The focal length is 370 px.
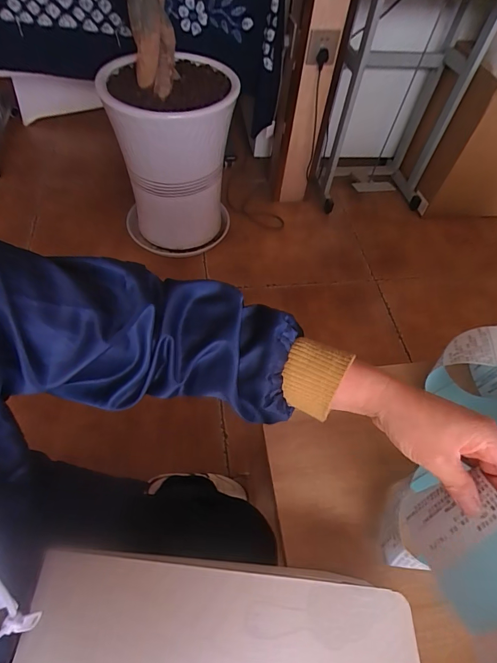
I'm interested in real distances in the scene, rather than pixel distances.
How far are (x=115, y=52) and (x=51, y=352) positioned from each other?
4.039ft

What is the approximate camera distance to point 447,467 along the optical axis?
281 mm

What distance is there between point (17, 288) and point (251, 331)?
0.601 feet

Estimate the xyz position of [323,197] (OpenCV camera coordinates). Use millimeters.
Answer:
(311, -555, 1512)

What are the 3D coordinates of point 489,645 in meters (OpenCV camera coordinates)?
(0.162, 0.211, 0.248)

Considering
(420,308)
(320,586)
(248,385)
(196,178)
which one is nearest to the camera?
(248,385)

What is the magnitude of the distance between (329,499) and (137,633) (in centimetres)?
25.0

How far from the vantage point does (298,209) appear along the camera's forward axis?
1.533 metres

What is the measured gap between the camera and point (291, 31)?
1095mm

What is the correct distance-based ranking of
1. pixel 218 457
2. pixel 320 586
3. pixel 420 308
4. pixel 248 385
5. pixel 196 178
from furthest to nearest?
pixel 420 308 > pixel 196 178 > pixel 218 457 > pixel 320 586 > pixel 248 385

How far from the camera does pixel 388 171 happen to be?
168.5 cm

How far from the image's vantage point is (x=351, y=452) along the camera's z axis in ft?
1.640

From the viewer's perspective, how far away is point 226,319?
0.320 m

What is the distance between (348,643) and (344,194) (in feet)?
4.933

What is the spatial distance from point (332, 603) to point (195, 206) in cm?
109.8

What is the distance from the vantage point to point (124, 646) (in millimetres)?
326

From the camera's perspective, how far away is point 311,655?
334 mm

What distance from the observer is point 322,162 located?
1663 millimetres

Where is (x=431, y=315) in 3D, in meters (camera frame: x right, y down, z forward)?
(0.607, -0.052, 1.214)

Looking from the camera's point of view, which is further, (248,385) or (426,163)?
(426,163)

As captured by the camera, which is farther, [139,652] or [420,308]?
[420,308]

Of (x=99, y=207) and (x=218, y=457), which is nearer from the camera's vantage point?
(x=218, y=457)

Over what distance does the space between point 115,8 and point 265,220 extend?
0.773 metres
